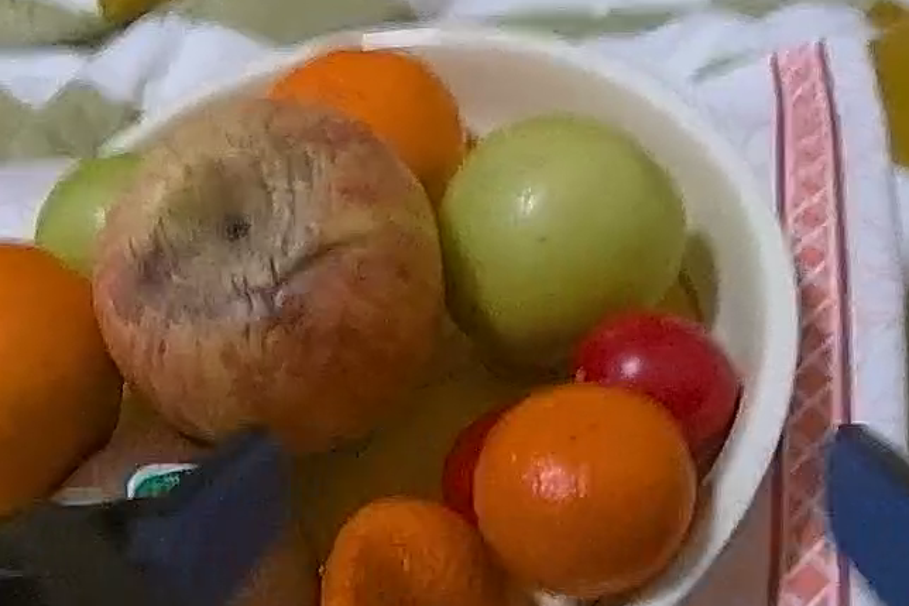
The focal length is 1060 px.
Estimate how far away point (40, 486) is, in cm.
19.1
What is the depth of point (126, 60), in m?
0.618
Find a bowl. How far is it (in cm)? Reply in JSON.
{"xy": [503, 76], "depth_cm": 28.5}
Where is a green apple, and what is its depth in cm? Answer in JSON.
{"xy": [566, 230], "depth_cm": 21.3}
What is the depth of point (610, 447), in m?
0.171
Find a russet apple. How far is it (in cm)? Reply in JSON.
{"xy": [267, 269], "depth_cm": 18.2}
